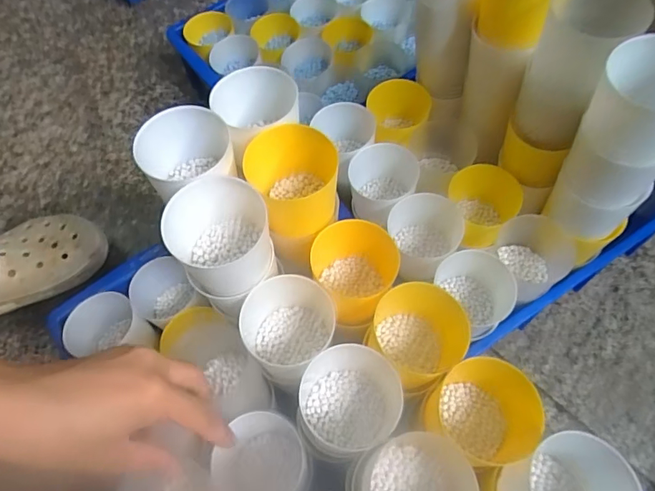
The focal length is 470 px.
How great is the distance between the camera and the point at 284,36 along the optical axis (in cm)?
62.8

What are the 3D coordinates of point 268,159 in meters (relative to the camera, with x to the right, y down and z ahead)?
(-0.045, -0.065, 0.355)

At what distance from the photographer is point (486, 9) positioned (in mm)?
364

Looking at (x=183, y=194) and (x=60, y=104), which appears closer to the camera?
(x=183, y=194)

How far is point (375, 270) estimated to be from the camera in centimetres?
38.9

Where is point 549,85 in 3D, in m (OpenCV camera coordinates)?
(0.173, -0.125, 0.362)

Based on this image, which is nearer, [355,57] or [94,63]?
[355,57]

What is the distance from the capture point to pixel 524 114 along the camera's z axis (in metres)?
0.392

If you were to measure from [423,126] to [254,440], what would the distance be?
33.2 centimetres

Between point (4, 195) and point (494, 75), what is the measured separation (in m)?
0.616

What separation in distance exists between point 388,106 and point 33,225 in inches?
16.78

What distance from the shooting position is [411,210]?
434 millimetres

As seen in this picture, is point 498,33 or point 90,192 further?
point 90,192

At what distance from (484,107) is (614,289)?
0.292 metres

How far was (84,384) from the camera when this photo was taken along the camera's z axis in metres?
0.258

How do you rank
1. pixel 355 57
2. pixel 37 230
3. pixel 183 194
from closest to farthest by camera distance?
pixel 183 194, pixel 37 230, pixel 355 57

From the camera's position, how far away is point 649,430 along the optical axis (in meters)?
0.480

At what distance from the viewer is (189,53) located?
58.3 centimetres

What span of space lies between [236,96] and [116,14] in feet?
1.823

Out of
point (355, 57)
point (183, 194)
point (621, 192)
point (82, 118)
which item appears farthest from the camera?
point (82, 118)

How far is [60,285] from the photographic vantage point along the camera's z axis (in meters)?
0.538

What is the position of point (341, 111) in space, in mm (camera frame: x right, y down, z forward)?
(14, -136, 474)

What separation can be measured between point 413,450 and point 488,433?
0.182 ft
